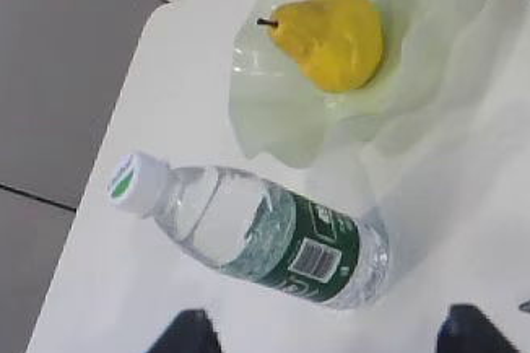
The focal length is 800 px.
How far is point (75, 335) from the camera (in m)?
0.798
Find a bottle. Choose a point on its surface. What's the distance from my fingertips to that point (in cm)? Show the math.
Where the fingertips would meet: at (319, 330), depth ≈ 12.1 cm
Bottle: at (267, 233), depth ≈ 44.1 cm
Forward = object depth - fingertip depth = 44.1 - 12.1 = 32.0 cm
Right of the fingertips ≈ -3.2 cm
Down from the fingertips ≈ 1.4 cm
Total distance = sqrt(forward^2 + right^2 + down^2) = sqrt(32.0^2 + (-3.2)^2 + 1.4^2) = 32.2 cm
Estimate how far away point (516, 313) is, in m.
0.421
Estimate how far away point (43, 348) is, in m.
0.845
